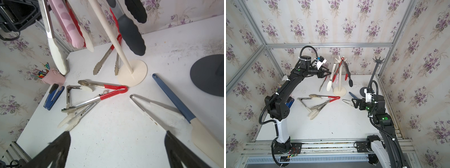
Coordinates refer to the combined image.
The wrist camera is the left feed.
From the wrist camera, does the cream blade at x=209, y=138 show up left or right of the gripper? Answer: right
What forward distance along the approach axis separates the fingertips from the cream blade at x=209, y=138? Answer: 0.070 m
